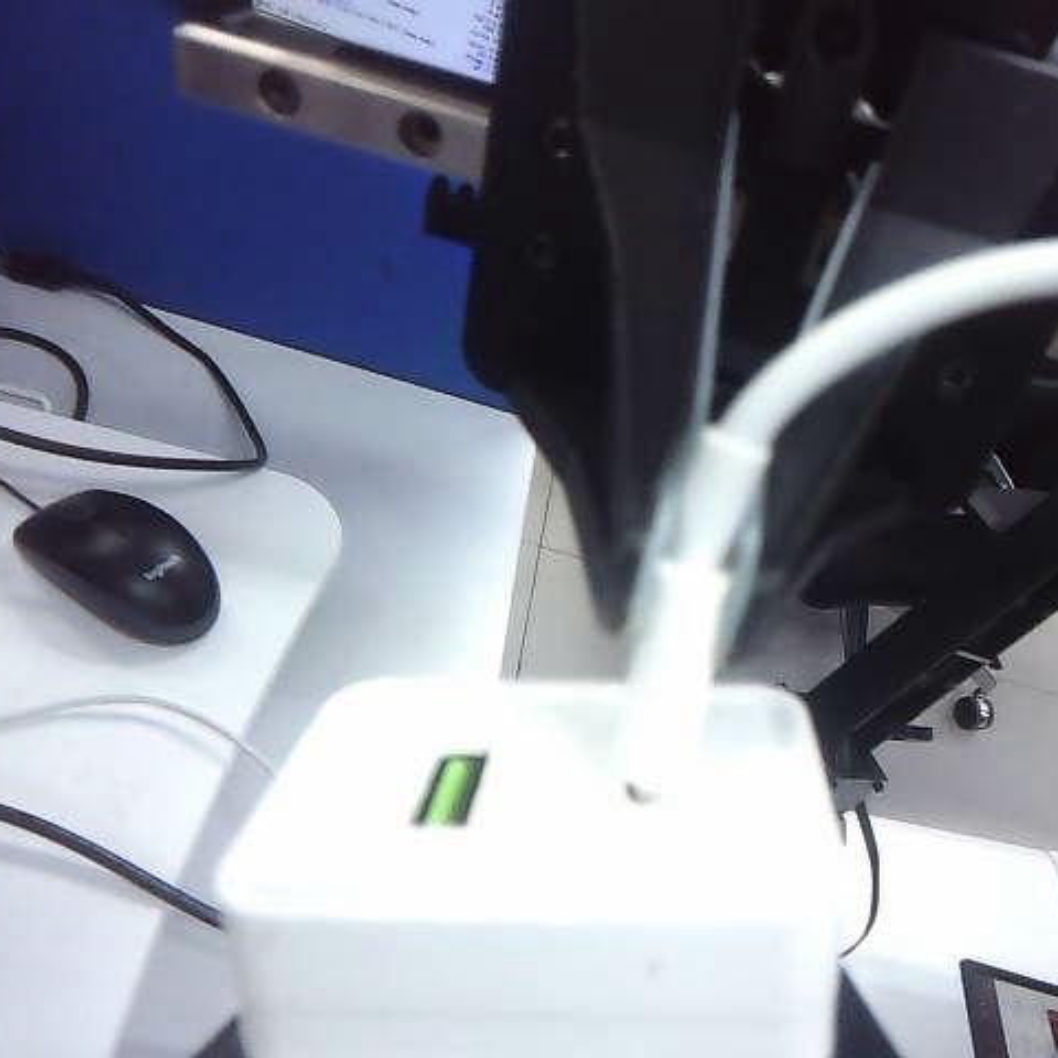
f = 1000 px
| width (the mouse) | 6.0 centimeters. |
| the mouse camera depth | 50.6 centimeters. |
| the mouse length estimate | 10.5 centimeters. |
